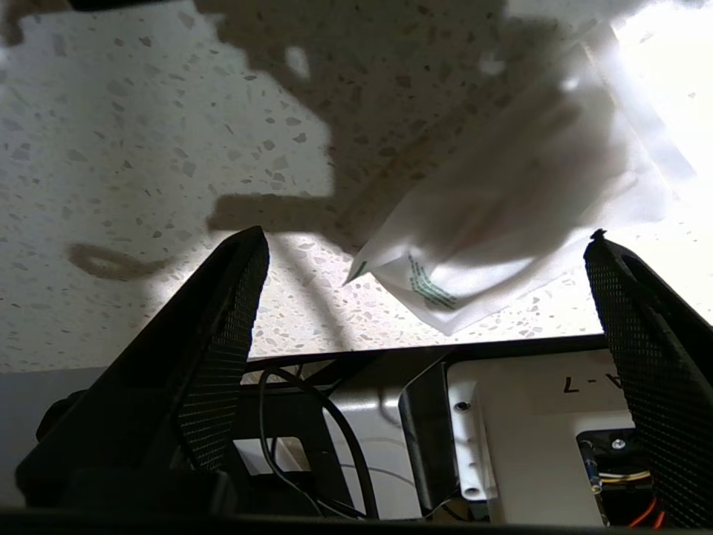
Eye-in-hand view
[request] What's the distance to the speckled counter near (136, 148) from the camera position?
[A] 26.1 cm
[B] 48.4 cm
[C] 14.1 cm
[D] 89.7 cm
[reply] C
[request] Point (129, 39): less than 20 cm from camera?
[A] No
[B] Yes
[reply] B
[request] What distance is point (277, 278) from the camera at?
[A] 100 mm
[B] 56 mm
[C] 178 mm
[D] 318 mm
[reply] C
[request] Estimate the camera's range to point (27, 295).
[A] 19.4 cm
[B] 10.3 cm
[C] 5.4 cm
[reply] A
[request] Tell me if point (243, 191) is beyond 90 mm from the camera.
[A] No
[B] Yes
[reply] B
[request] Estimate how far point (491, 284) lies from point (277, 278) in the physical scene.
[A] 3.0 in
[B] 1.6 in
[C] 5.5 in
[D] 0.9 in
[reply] A
